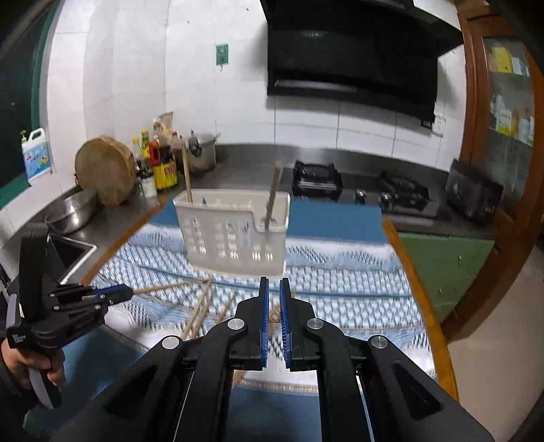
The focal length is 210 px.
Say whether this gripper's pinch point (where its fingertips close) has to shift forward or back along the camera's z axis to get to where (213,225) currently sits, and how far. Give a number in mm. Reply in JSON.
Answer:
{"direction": "forward", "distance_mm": 199}

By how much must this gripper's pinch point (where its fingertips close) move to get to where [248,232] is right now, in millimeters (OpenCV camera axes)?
(-36, -35, 197)

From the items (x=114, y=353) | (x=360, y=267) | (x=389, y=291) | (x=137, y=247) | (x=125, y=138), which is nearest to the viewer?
(x=114, y=353)

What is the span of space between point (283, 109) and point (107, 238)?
3.140 feet

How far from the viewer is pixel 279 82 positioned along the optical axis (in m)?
0.822

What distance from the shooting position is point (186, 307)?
1.047ft

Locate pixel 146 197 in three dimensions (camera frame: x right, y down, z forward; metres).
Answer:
(-0.518, -0.141, 0.754)

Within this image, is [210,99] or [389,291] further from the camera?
[210,99]

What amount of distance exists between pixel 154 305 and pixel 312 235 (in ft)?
1.245

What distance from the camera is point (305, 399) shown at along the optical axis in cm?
19.8

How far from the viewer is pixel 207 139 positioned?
0.898 metres

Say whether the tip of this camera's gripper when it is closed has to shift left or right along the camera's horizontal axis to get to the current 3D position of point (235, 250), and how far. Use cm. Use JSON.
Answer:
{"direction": "left", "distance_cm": 6.1}

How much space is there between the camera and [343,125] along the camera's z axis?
933 mm

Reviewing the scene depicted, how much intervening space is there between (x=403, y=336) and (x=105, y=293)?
1.389ft

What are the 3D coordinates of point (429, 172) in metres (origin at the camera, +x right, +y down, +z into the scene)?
(0.923, -0.342, 0.933)

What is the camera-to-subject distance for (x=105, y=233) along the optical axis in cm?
53.3

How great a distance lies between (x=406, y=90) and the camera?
0.692m

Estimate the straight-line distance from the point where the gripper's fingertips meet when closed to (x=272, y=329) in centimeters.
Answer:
19.5

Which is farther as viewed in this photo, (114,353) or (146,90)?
(146,90)

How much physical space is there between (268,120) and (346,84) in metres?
0.442

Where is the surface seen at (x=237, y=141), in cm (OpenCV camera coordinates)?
(-18.4, -48.8, 105.7)

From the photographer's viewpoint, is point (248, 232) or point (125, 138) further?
point (125, 138)

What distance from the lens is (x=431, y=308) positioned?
29.7cm

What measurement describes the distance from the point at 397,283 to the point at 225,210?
34.2 cm

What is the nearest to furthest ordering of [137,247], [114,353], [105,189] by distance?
[114,353]
[137,247]
[105,189]

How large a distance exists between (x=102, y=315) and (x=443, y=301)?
129.9 centimetres

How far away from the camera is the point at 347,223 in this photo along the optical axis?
52.7 centimetres
